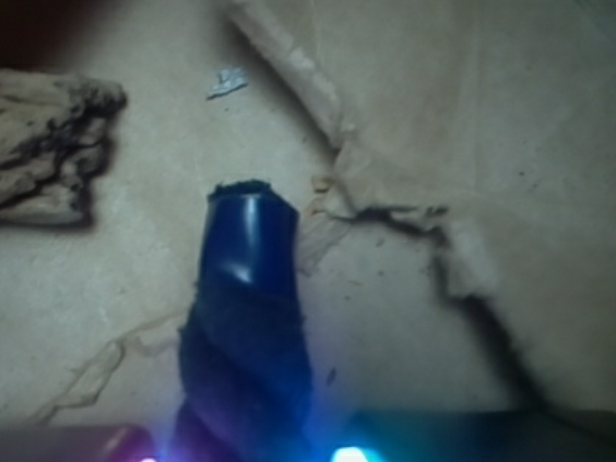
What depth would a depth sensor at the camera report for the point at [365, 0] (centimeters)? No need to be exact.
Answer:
7
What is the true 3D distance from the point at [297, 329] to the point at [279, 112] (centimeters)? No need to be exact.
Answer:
3
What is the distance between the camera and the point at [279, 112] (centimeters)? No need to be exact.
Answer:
7
